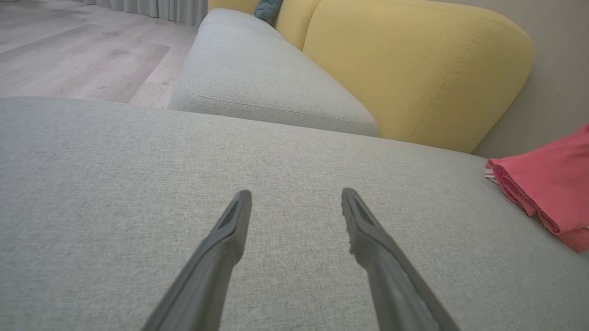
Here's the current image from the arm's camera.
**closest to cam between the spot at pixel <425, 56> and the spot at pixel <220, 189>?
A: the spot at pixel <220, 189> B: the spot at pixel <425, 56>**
A

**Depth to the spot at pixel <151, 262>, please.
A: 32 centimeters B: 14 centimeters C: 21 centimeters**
B

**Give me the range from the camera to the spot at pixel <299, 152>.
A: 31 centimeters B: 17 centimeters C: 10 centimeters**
A

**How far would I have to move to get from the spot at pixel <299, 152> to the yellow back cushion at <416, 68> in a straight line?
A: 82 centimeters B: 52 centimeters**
B

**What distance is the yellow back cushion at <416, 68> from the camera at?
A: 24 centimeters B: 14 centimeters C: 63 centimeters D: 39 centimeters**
C

